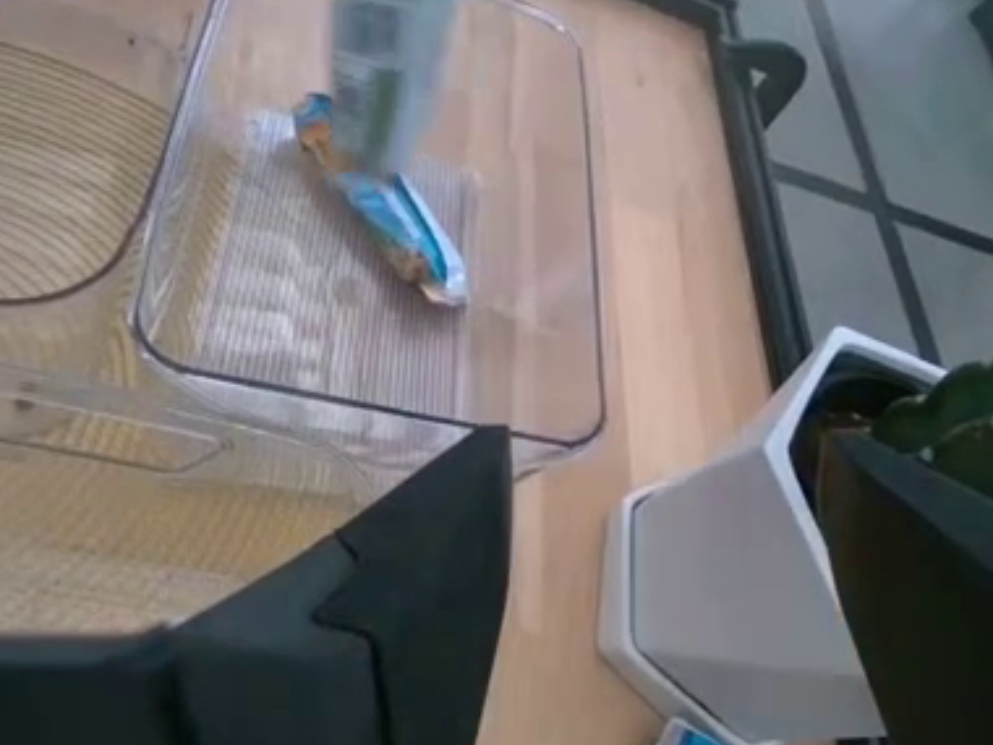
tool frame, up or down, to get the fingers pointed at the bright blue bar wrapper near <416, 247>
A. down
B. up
A
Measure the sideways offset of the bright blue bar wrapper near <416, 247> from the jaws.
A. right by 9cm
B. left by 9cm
B
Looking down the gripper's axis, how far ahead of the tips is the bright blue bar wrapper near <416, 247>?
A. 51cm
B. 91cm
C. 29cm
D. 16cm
C
